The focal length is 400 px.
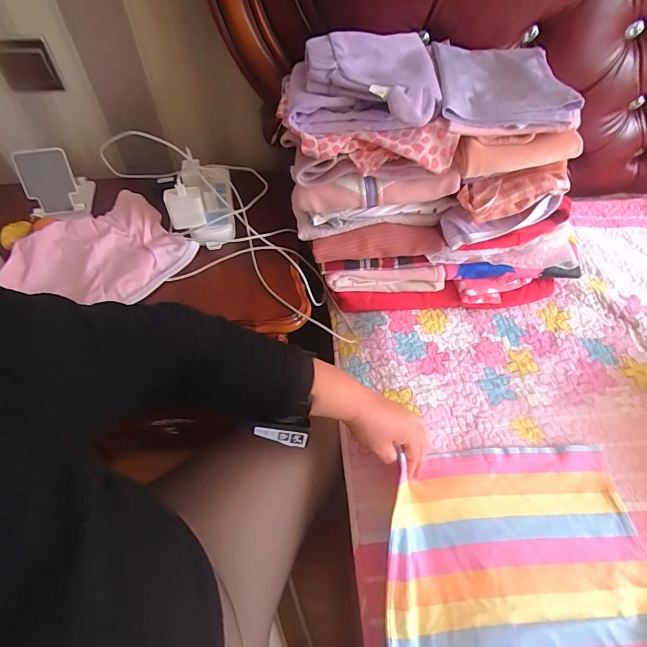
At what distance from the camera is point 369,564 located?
49.2 centimetres

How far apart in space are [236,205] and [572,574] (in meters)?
0.653

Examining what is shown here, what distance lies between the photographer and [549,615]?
1.428 ft

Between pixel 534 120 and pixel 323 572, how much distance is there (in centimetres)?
93.4

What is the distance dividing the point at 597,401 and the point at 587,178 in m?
0.509

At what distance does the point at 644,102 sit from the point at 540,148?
416mm

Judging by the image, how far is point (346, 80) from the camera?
1.569 feet

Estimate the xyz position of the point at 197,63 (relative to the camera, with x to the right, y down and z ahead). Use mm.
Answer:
(-258, -530, 816)

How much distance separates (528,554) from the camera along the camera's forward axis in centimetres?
46.9

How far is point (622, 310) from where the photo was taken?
2.217 ft

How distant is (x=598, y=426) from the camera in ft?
1.872

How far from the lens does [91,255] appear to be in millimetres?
601

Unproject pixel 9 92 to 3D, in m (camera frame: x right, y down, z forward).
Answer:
(-0.515, -0.379, 0.657)

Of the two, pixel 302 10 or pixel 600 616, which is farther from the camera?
pixel 302 10

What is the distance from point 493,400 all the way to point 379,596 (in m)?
0.301

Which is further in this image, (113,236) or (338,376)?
(113,236)

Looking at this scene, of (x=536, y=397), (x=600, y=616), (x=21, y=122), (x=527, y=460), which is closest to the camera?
(x=600, y=616)

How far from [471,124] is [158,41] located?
69.3 centimetres

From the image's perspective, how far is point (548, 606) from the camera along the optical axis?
441 mm

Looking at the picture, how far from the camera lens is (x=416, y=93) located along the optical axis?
46.6 cm

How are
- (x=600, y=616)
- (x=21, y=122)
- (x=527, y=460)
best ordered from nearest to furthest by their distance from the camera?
(x=600, y=616) < (x=527, y=460) < (x=21, y=122)

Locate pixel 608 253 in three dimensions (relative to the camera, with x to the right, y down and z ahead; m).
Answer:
(0.529, -0.131, 0.743)

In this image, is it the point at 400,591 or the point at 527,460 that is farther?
the point at 527,460
